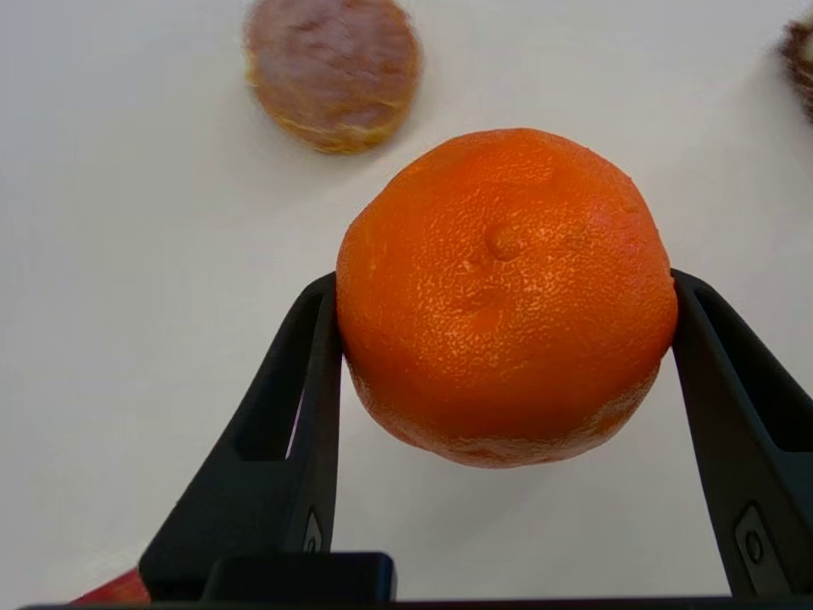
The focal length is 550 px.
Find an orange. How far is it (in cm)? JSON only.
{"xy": [509, 299], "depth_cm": 8.8}
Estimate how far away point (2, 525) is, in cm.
23.3
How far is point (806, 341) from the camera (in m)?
0.243
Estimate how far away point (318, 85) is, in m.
0.213
